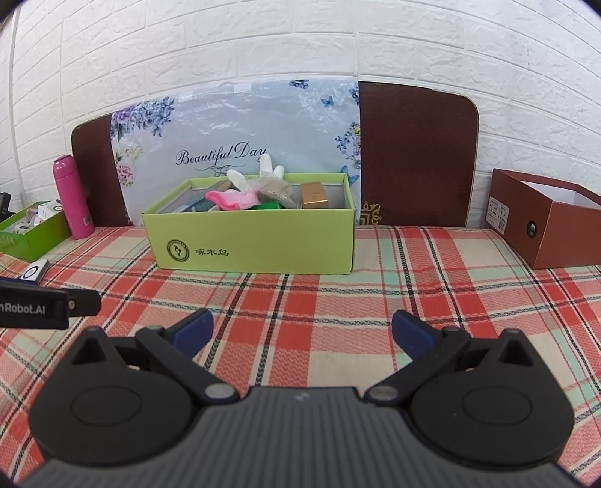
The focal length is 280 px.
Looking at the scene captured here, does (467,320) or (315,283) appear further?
(315,283)

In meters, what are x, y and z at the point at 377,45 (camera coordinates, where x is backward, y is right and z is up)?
(-0.361, 0.124, 0.326)

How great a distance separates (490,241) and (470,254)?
2.82 inches

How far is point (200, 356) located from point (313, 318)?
122 mm

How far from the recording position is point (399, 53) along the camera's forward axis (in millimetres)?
362

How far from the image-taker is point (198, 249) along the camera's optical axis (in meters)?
0.35

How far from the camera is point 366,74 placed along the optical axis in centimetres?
38.8

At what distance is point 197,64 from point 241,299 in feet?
1.35

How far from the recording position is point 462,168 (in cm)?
41.5

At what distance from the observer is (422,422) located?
0.142ft

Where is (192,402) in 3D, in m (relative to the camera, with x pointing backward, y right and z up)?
(-0.050, -0.024, -0.035)

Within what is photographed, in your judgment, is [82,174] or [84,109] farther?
[82,174]

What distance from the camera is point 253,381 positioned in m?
0.22

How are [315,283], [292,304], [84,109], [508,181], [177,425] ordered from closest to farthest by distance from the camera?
[177,425] < [292,304] < [315,283] < [508,181] < [84,109]

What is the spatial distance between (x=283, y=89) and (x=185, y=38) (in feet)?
0.74

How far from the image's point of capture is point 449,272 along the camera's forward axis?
0.34 metres

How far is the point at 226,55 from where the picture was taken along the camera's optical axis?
1.285 feet

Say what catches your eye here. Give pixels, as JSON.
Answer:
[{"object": "brown box", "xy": [555, 222]}]
